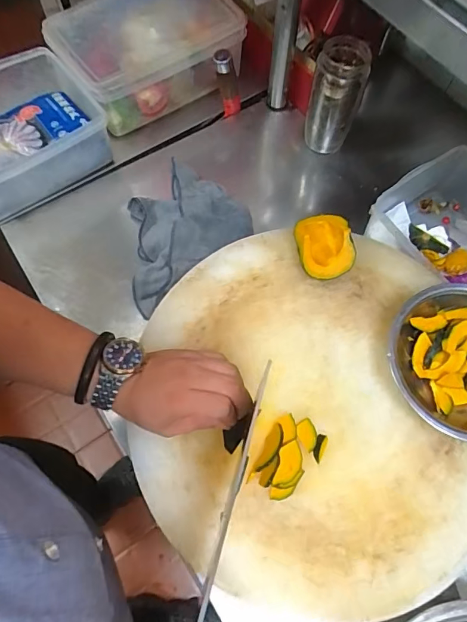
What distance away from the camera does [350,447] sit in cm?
44.2

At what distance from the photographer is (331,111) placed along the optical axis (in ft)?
1.985

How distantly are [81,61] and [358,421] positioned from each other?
0.619 m

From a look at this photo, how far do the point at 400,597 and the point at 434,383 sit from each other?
205mm

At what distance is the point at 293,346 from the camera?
0.485m

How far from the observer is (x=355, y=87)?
22.20 inches

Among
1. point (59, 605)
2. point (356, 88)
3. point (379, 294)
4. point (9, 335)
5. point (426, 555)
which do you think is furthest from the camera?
point (356, 88)

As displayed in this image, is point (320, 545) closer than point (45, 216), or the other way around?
point (320, 545)

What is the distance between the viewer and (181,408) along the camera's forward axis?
1.282ft

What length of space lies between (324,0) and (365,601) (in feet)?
2.369

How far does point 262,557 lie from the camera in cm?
40.5

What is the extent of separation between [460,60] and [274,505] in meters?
0.750

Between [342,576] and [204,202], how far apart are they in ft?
1.561

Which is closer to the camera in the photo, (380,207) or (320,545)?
(320,545)

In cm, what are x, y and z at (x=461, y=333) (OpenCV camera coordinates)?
(25.0, 2.5, 45.4)

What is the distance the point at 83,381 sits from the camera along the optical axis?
400mm

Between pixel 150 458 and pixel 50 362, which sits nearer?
pixel 50 362

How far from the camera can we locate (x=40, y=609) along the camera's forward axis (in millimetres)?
248

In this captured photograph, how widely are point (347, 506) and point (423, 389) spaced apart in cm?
14.9

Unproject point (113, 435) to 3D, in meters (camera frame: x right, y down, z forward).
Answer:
(-0.347, 0.357, 1.249)

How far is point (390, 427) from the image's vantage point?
17.70 inches

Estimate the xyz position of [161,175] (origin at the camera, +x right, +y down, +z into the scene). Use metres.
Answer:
(-0.117, -0.221, 0.686)

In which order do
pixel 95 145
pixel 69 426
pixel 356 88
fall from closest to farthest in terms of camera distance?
pixel 356 88 < pixel 95 145 < pixel 69 426
